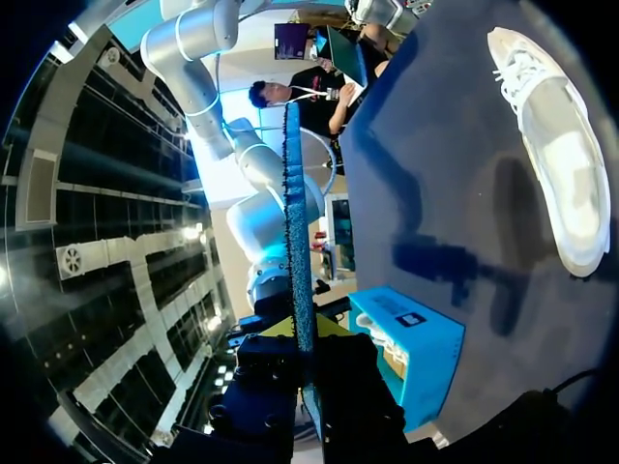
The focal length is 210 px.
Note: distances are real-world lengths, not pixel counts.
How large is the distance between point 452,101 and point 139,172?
17.406 feet

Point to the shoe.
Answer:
(556, 146)

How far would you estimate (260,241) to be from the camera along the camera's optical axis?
1.150 feet

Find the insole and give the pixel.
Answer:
(293,232)

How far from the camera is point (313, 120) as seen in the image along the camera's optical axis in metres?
1.26

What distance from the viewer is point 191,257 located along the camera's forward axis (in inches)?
210.81

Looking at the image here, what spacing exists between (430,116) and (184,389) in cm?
651.7

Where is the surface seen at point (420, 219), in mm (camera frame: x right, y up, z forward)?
(263, 39, 427)

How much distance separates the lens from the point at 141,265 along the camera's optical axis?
3426 millimetres

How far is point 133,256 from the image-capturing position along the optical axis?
10.576 ft

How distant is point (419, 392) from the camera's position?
266mm

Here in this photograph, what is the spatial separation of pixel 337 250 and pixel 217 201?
1308 millimetres

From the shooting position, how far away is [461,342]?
277 mm

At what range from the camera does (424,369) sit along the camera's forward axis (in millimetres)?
265

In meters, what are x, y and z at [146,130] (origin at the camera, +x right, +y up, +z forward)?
(-3.954, 2.592, 3.332)

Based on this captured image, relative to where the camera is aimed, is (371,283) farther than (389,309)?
Yes

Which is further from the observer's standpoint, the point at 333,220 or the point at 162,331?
the point at 162,331

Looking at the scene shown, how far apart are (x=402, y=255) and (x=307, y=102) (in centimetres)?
120.6

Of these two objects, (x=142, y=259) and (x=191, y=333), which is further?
(x=191, y=333)
